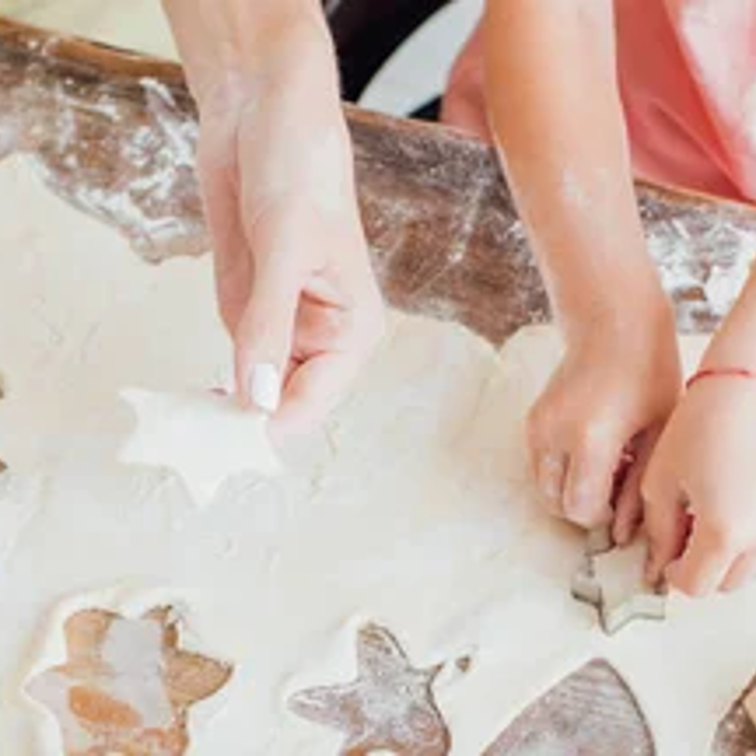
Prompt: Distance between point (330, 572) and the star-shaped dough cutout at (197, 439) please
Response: approx 0.073 m

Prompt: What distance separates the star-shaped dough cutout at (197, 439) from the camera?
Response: Its depth is about 1.003 m.

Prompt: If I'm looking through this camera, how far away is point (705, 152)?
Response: 1.179 m, roughly.

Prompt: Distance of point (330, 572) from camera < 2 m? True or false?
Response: True

